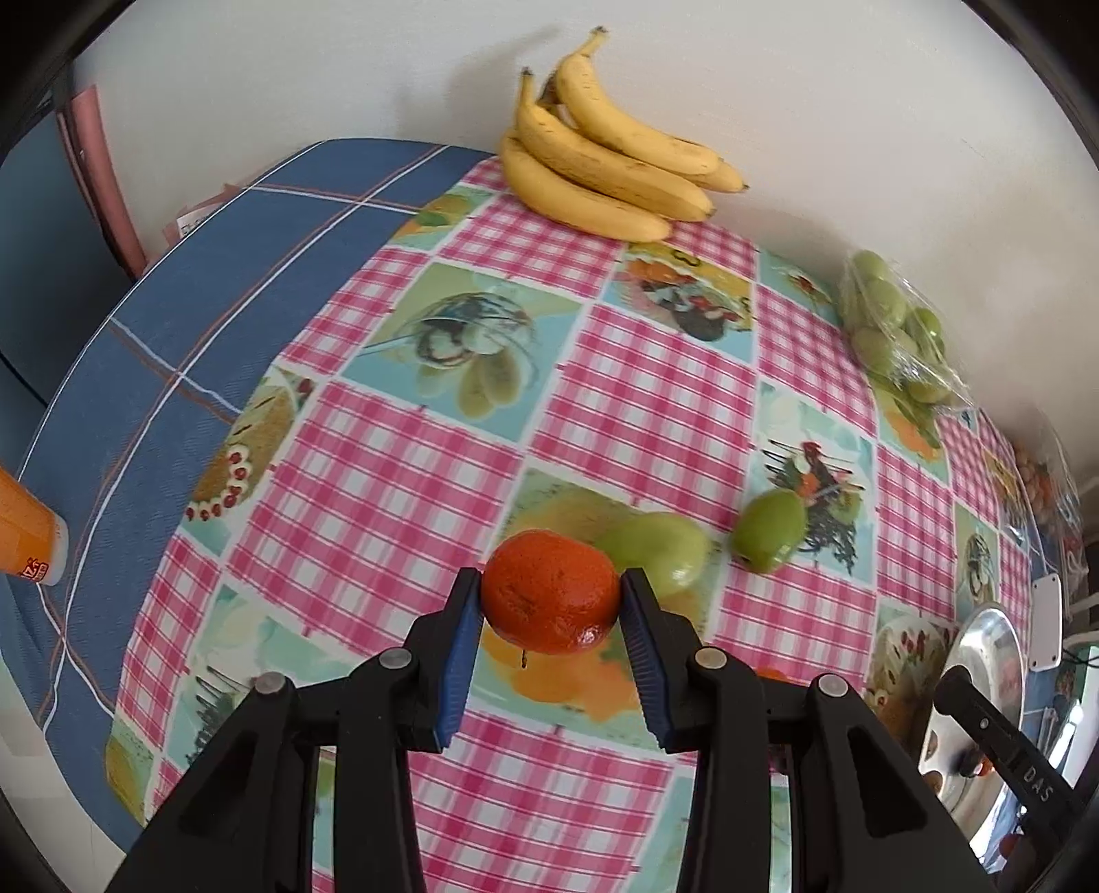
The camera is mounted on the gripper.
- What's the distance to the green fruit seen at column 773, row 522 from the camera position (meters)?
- 0.19 m, roughly.
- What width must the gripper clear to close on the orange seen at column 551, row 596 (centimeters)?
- I'd say 4 cm.
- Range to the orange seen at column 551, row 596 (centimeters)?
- I'd say 10 cm.
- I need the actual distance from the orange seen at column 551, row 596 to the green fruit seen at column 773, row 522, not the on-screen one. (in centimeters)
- Around 14 cm.
